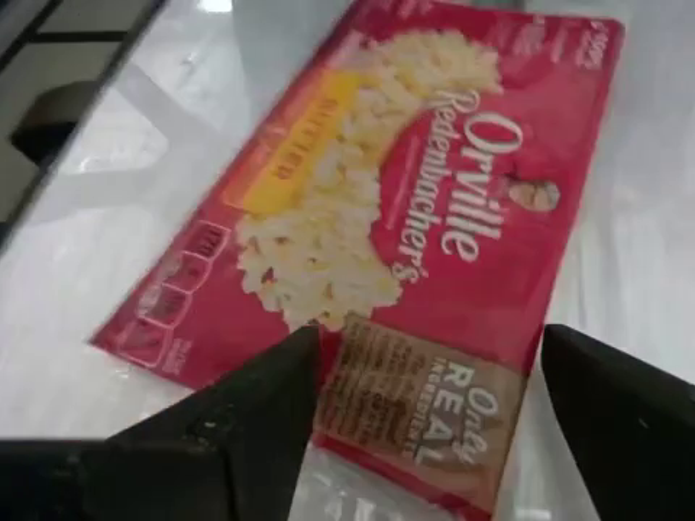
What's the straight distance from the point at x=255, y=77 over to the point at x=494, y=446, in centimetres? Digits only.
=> 15.8
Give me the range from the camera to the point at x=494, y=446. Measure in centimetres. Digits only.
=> 9.6
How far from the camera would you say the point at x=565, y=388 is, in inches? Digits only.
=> 3.6
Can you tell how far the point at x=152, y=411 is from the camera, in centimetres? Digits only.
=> 12.4
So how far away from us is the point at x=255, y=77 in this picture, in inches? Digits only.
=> 7.4
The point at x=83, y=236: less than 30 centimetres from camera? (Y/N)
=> Y
